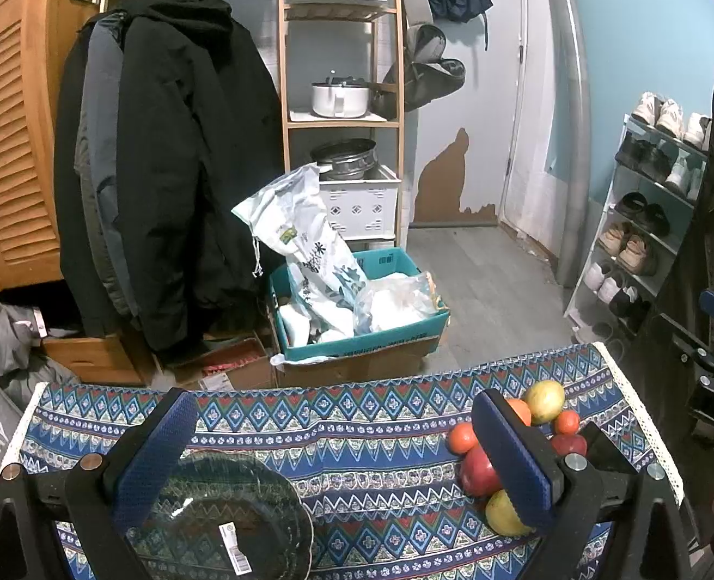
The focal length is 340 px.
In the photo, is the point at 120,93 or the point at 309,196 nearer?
the point at 120,93

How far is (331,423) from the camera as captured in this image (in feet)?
1.436

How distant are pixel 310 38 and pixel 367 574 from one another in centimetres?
123.6

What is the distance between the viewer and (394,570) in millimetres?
281

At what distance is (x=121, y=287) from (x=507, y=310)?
4.376ft

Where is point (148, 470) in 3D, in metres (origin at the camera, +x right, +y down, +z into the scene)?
(-0.056, 0.050, 0.069)

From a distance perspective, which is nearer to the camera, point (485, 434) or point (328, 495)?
point (485, 434)

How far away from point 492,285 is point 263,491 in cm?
132.9

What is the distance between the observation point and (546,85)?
1.319 m

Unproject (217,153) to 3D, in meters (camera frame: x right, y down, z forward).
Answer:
(-0.260, -0.260, 0.554)

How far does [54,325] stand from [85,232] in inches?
21.20

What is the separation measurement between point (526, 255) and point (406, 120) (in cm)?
107.2

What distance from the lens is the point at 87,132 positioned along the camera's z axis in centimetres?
40.9

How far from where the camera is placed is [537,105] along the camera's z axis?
1425mm

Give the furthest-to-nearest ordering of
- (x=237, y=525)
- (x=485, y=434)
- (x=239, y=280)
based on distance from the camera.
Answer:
1. (x=239, y=280)
2. (x=237, y=525)
3. (x=485, y=434)

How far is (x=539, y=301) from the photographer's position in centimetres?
135.8

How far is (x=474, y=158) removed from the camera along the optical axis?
169.1 cm

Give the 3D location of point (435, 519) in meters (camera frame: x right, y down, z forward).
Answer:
(0.107, 0.294, 0.350)

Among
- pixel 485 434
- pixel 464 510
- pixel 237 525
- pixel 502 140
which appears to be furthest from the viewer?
pixel 502 140

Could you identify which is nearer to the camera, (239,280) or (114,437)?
(114,437)

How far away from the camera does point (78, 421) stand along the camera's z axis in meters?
0.387

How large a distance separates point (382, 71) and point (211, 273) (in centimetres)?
80.0

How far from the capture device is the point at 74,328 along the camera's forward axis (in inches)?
29.39
